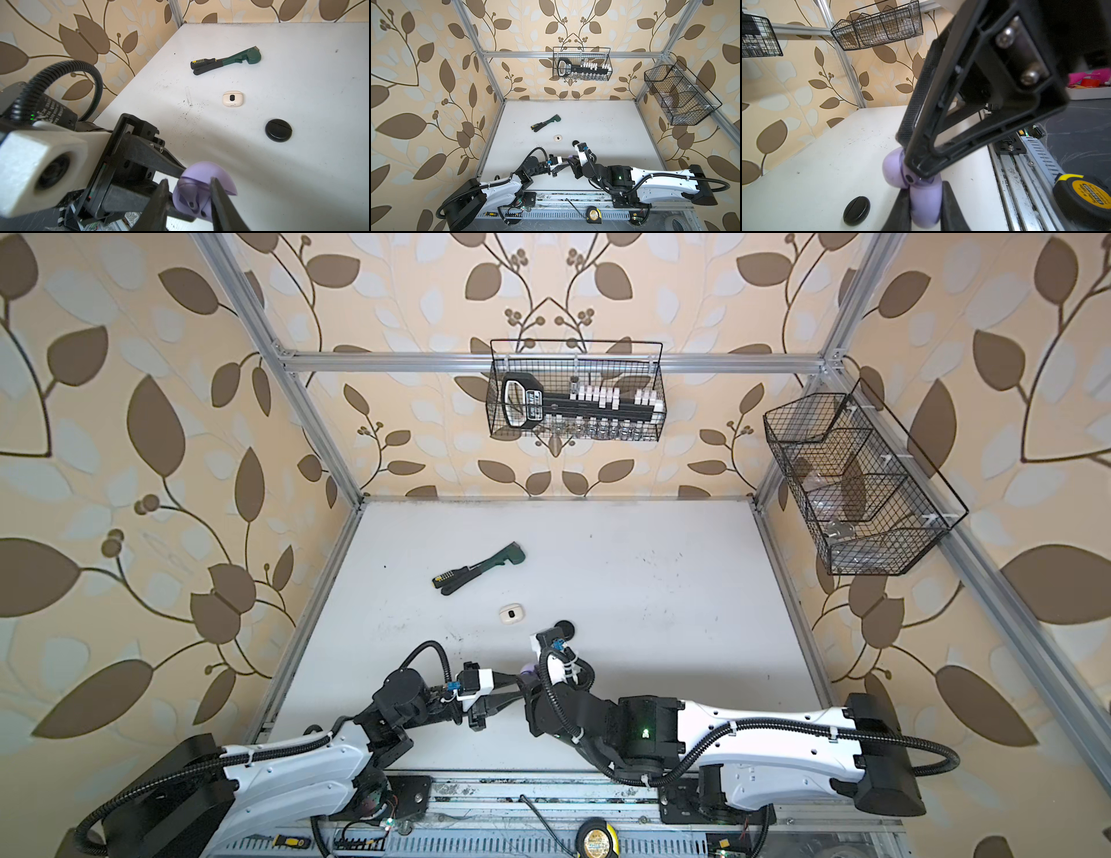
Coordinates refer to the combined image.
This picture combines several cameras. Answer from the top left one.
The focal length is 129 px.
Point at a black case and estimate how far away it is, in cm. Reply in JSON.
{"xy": [278, 130], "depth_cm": 27.9}
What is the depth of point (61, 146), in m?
0.068
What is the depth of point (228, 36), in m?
0.549
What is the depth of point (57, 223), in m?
0.325
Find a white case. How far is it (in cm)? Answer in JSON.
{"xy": [232, 98], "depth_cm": 35.0}
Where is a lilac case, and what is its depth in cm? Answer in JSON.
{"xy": [203, 172], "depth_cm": 10.2}
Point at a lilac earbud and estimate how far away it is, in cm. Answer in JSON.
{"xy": [191, 202], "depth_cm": 10.5}
